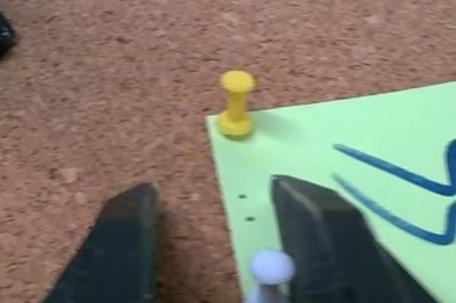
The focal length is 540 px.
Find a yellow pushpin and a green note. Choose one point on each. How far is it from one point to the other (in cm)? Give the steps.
Yellow pushpin: at (237, 103), depth ≈ 11.2 cm
Green note: at (414, 212), depth ≈ 10.3 cm
Offset across the image ≈ 3.9 cm
Depth offset = 11.2 - 10.3 = 0.9 cm
Total distance = √(offset across the image² + depth offset²) = √(3.9² + 0.9²) = 4.0 cm
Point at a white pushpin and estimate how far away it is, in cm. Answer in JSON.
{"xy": [267, 287], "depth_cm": 8.4}
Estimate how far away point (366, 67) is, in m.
0.128
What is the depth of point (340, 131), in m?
0.117
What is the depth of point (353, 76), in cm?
12.6
